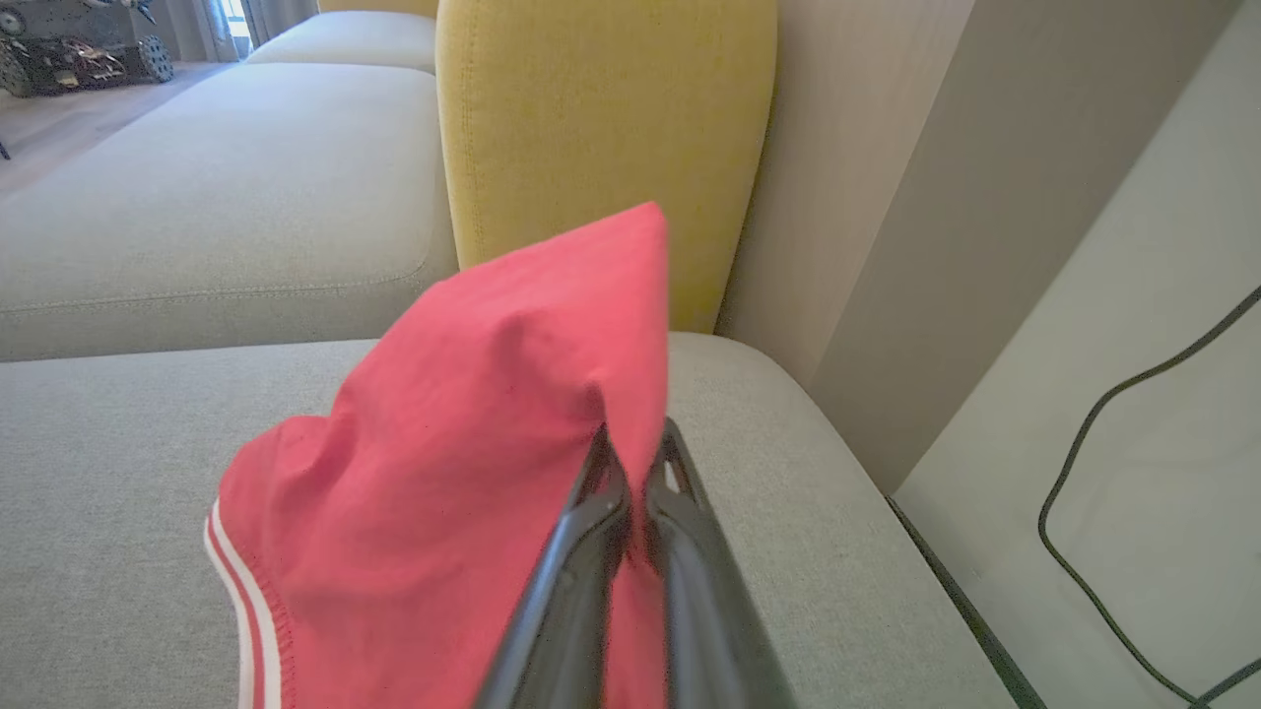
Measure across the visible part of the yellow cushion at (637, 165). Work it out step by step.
Actual span ≈ 29.8 cm
Opposite edges: (445, 165), (756, 165)
Apparent span = 756 - 445 = 311 px
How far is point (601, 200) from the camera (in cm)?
46.0
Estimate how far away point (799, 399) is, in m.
0.42
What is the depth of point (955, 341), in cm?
45.1
